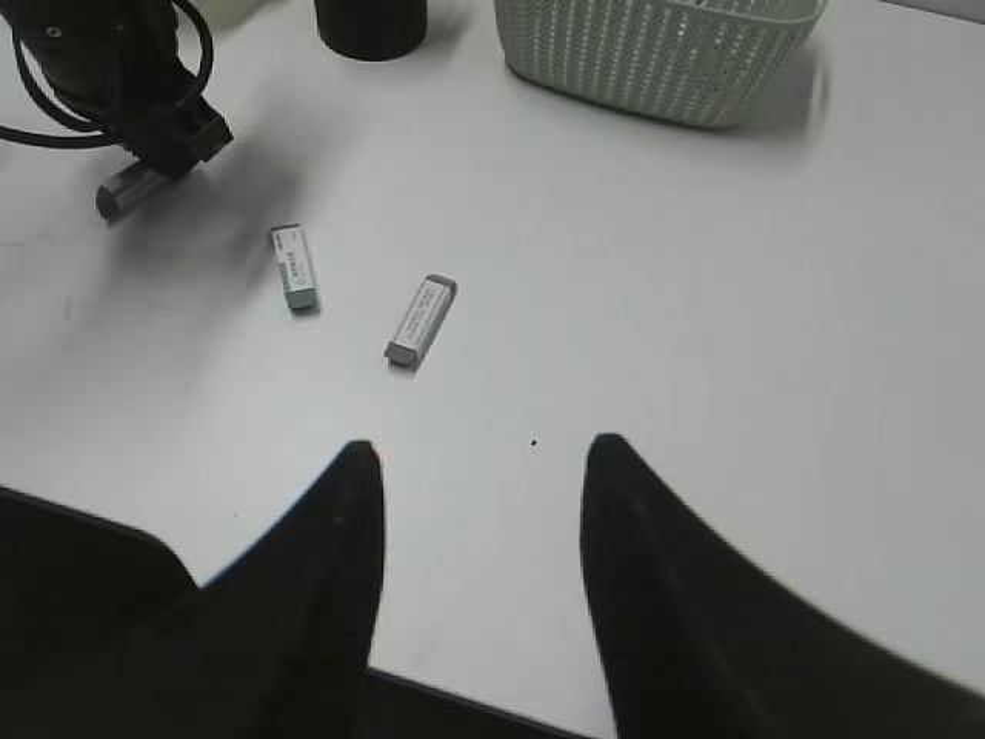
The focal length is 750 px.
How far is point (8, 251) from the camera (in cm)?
39.9
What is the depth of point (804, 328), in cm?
40.6
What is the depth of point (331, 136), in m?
0.463
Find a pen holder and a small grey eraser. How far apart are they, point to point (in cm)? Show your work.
Pen holder: at (371, 25), depth ≈ 49.0 cm
Small grey eraser: at (128, 188), depth ≈ 40.3 cm
Offset across the image ≈ 16.8 cm
Depth offset = 49.0 - 40.3 = 8.7 cm
Straight-line distance = √(offset across the image² + depth offset²) = √(16.8² + 8.7²) = 18.9 cm
